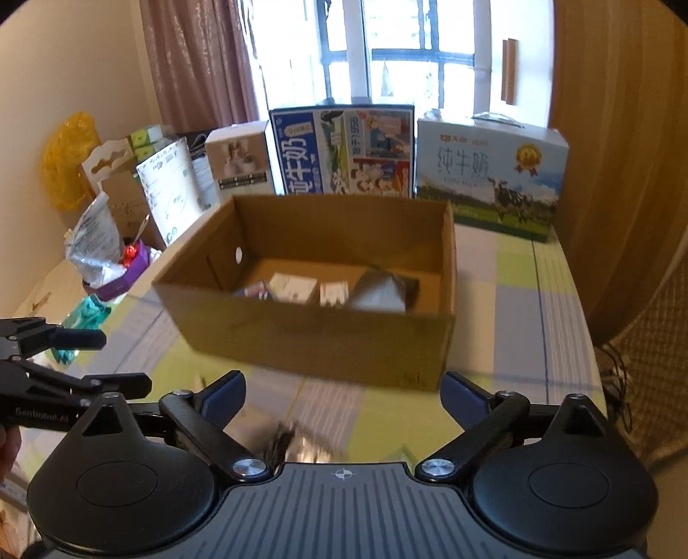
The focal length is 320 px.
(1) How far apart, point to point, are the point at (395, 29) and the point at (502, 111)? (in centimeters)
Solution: About 229.0 centimetres, straight-line.
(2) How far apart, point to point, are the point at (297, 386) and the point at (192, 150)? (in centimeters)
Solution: About 145.3 centimetres, straight-line.
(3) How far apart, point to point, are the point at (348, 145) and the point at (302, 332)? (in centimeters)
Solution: About 40.4 centimetres, straight-line.
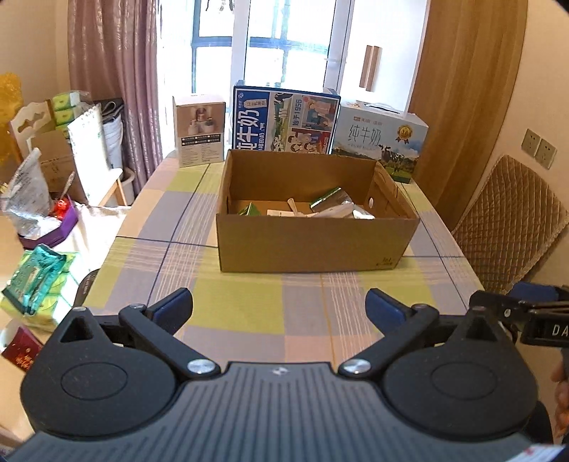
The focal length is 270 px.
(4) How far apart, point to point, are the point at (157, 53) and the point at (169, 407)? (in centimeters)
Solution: About 170.2 centimetres, straight-line.
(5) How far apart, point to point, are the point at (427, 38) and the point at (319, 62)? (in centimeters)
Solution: About 257.2 centimetres, straight-line.
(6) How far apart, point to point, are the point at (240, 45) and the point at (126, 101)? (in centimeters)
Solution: About 80.4 centimetres, straight-line.
